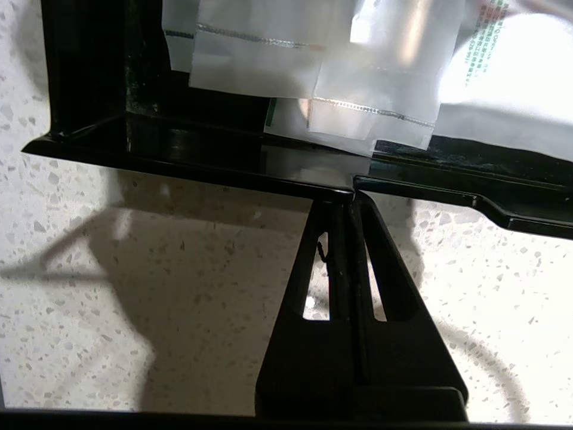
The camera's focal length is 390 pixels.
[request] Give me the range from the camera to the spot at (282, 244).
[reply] 17.3 cm.
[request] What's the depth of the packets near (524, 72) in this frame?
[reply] 12.0 cm.
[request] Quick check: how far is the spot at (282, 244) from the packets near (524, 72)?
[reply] 11.1 cm.
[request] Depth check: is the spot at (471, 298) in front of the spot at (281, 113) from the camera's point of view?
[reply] No.
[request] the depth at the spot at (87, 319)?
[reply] 19.1 cm.
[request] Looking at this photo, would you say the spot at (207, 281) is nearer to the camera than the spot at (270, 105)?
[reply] No.
